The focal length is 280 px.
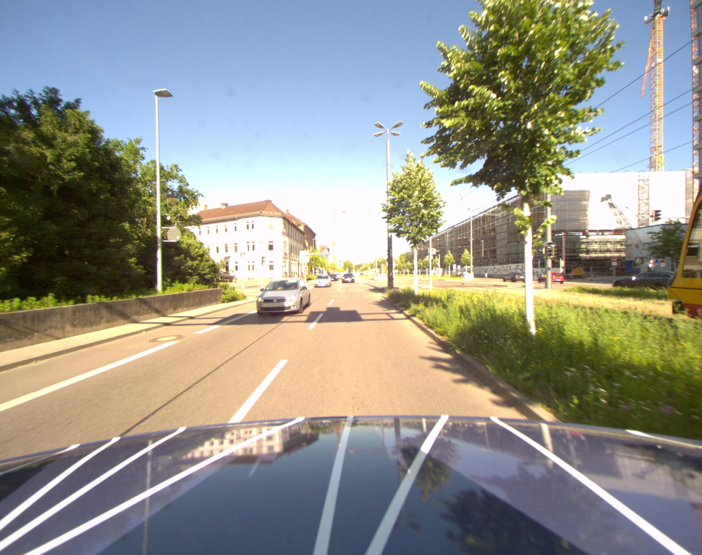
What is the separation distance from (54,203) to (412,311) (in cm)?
1184

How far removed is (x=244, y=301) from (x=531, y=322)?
16315 millimetres

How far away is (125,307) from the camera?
352 inches

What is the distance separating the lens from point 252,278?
5092cm

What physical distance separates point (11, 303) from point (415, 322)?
36.5ft

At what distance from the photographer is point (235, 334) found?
27.1ft

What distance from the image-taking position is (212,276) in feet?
51.2

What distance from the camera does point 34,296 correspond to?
830 centimetres

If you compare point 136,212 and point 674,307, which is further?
point 136,212

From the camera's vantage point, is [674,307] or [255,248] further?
[255,248]

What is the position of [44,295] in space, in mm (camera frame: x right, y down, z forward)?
(-8884, 535, 8089)

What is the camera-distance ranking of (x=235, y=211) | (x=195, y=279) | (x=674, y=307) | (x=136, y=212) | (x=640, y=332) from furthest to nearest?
(x=235, y=211), (x=195, y=279), (x=136, y=212), (x=674, y=307), (x=640, y=332)

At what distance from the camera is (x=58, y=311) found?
24.3 feet

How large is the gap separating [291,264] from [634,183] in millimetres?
73443

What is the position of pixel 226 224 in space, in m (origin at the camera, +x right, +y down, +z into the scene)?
(-24.11, -10.19, 53.90)

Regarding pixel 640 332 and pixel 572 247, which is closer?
pixel 640 332

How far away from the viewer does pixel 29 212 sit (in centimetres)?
780

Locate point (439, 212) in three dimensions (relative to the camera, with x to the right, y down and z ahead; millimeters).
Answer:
(4491, -3322, 14164)

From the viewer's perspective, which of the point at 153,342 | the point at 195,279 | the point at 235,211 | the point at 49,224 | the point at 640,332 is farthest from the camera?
the point at 235,211

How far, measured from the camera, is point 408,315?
983cm

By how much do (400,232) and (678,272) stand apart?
1114 cm

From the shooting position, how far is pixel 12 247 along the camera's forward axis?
681 centimetres

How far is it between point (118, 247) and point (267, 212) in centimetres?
4113
